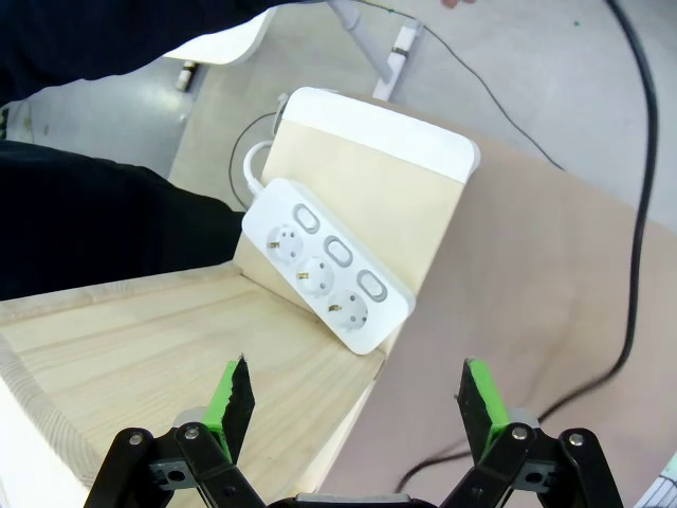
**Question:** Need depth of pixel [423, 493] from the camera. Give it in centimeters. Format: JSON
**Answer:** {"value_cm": 41.8}

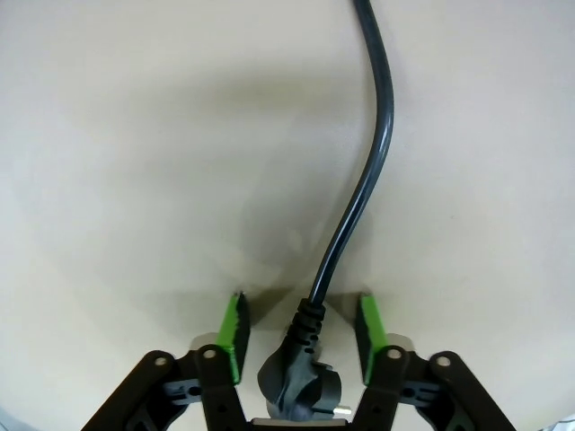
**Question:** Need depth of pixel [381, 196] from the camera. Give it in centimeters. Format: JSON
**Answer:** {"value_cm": 13.4}

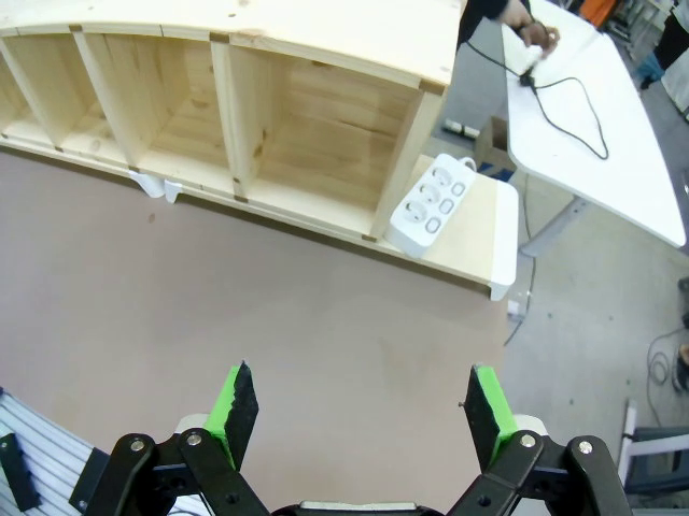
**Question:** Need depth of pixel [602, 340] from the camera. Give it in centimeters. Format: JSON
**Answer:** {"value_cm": 164.9}

